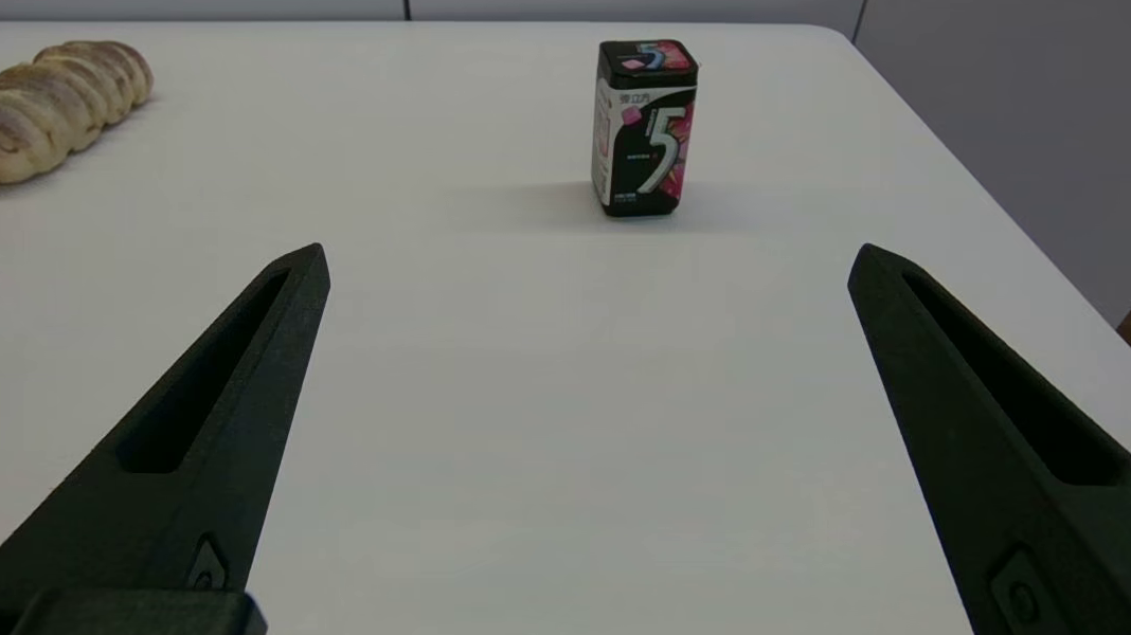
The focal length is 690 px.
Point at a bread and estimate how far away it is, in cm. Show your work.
Pixel: (30, 118)
Endpoints: (3, 71), (60, 162)
Apparent size = sqrt((60 - 3)**2 + (162 - 71)**2) = 107 px
True size ~ 6.4 cm
Distance = focal length * true size / apparent size = 690 * 6.4 / 107 = 41.3 cm
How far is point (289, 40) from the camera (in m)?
0.571
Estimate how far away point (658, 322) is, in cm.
30.2
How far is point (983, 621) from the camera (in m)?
0.086
